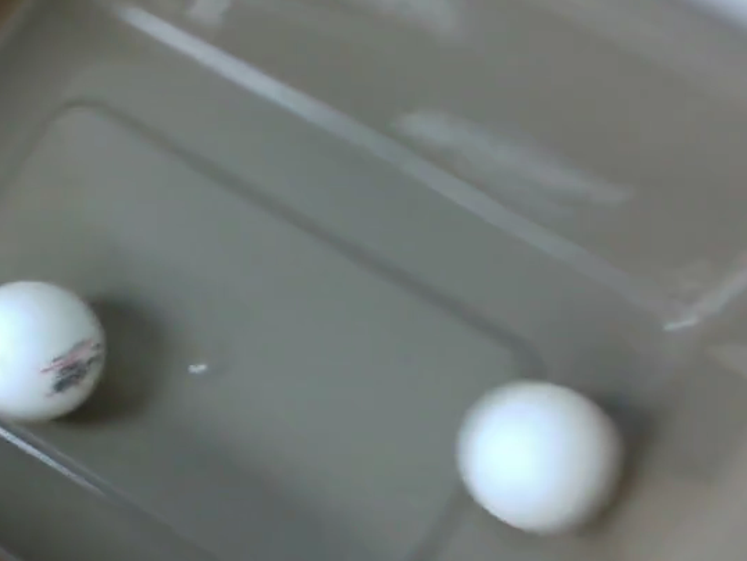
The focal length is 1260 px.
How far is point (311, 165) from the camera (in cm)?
38.4
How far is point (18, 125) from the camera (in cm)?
39.6
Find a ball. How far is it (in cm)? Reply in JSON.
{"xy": [538, 446], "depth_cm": 32.6}
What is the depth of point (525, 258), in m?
0.37
